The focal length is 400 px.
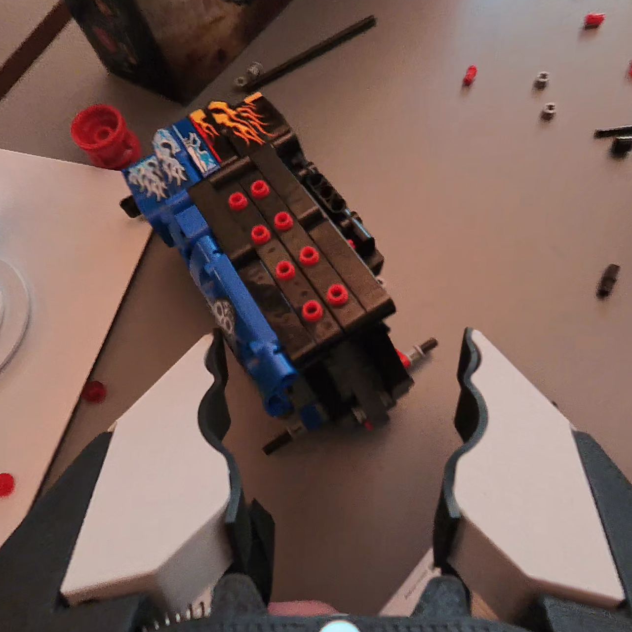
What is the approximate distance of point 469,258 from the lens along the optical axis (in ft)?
0.690

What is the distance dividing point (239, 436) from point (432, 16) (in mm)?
288

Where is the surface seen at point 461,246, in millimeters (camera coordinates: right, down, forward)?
(79, -35, 214)

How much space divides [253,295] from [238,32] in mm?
226

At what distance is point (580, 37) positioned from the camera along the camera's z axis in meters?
0.258

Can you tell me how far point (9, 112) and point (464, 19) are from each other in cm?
30.1

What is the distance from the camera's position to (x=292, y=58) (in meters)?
0.277

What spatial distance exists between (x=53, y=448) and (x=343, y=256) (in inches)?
6.90

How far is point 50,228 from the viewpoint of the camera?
253 mm

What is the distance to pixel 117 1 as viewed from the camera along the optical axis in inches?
9.28

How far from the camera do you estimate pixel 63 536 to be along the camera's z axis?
65 mm

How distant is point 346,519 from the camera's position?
0.549 feet

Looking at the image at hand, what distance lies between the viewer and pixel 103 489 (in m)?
0.074

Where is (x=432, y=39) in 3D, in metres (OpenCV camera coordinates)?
(0.076, -0.169, 0.274)

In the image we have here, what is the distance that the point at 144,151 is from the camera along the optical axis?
270 millimetres

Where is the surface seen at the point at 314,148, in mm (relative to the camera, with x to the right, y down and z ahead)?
(1, -95, 253)
